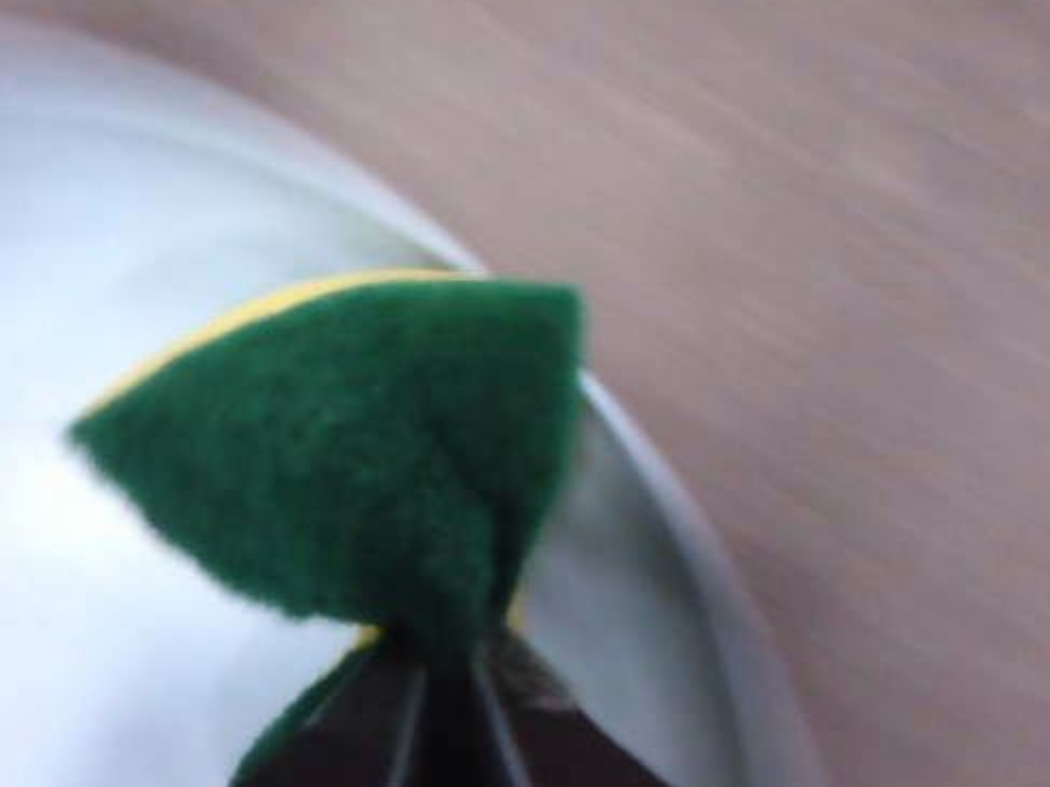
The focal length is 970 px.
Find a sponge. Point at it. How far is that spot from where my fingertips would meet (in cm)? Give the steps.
Where the fingertips would meet: at (447, 640), depth ~ 13.4 cm
Sponge: at (352, 453), depth ~ 12.8 cm
Ahead = object depth - fingertip depth = 12.8 - 13.4 = -0.6 cm
Right of the fingertips ~ -1.3 cm
Down from the fingertips ~ -2.6 cm
Straight-line distance = sqrt(ahead**2 + right**2 + down**2) = sqrt((-0.6)**2 + (-1.3)**2 + (-2.6)**2) = 3.0 cm
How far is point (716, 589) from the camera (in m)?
0.297
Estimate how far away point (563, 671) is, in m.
0.283
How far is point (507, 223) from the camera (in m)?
0.330
